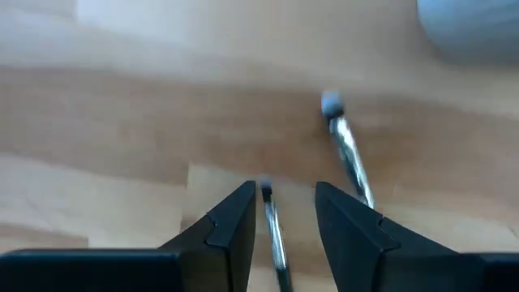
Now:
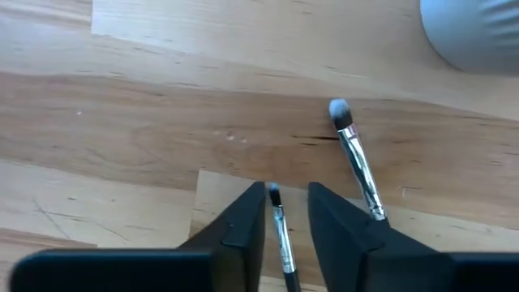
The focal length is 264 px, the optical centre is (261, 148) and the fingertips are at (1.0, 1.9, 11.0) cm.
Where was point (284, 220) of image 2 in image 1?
[275, 216]
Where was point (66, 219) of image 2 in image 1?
[57, 213]
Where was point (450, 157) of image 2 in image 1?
[445, 151]
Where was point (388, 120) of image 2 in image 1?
[381, 112]
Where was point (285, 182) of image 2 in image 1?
[276, 177]
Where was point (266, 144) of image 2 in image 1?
[257, 138]
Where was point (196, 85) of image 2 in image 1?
[185, 76]
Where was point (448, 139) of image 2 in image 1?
[443, 132]
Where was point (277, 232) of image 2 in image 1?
[269, 229]
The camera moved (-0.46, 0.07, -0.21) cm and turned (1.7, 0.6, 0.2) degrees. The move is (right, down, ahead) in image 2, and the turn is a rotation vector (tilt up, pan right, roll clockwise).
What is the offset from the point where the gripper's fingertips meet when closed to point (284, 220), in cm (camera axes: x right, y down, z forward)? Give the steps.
Same point in image 1: (275, 216)
Lens distortion: small
Corrected for the turn = (275, 216) rotated by (-1.7, -0.6, -0.2) degrees = (273, 224)
Parallax in x = 273 − 284 = -11 px
Pixels from centre = 273 − 261 = 12 px
Depth = (focal length × move right − pixels from centre × move ahead) ÷ parallax = (264 × (-0.46) − 12 × (-0.21)) ÷ (-11) = (-121.44 − (-2.52)) ÷ (-11) = -118.92 ÷ (-11) = 10.8 cm
Right of the camera = (x − centre x) × depth ÷ focal length = (284 − 261) × 10.8 ÷ 264 = 0.9 cm
Down from the camera = (y − centre y) × depth ÷ focal length = (220 − 148) × 10.8 ÷ 264 = 2.9 cm
From the fingertips = (right, down, depth) − fingertips = (0.9, 2.9, 10.8) − (1.0, 1.9, 11.0) = (-0.1, 1.0, -0.2) cm
Between the fingers? yes
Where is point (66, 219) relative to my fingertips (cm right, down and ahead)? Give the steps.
Same point in image 1: (57, 213)
Lens distortion: small
Corrected for the turn = (57, 213) rotated by (-1.7, -0.6, -0.2) degrees = (51, 223)
Parallax in x = 51 − 66 = -15 px
Pixels from centre = 51 − 261 = -210 px
Depth = (focal length × move right − pixels from centre × move ahead) ÷ parallax = (264 × (-0.46) − (-210) × (-0.21)) ÷ (-15) = (-121.44 − 44.1) ÷ (-15) = -165.54 ÷ (-15) = 11.0 cm
Right of the camera ≈ -8.3 cm
Down from the camera ≈ 3.0 cm
From the fingertips = (right, down, depth) − fingertips = (-8.3, 3.0, 11.0) − (1.0, 1.9, 11.0) = (-9.3, 1.1, 0.0) cm
Between the fingers? no
